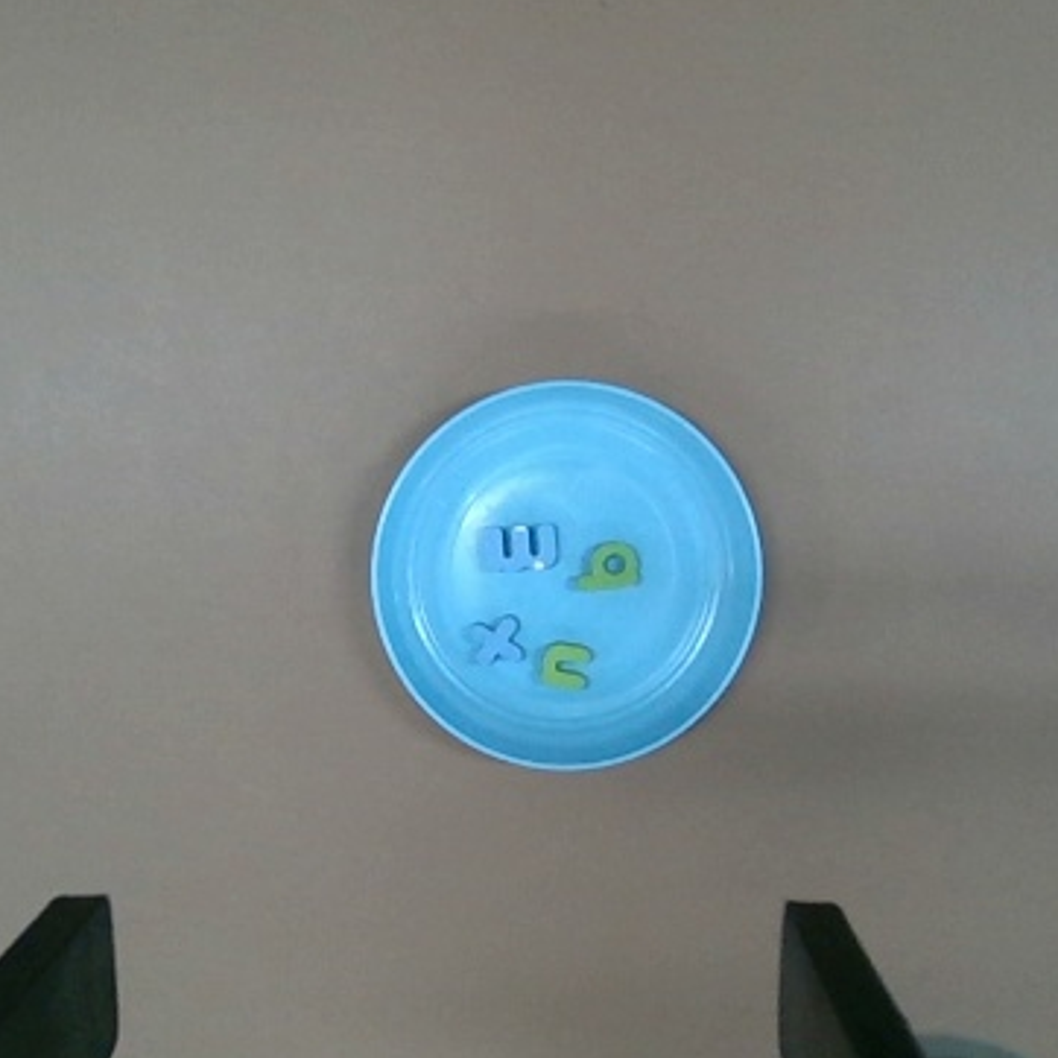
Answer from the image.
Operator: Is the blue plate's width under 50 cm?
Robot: yes
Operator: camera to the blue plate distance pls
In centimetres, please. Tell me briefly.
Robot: About 59.8 cm from the camera.
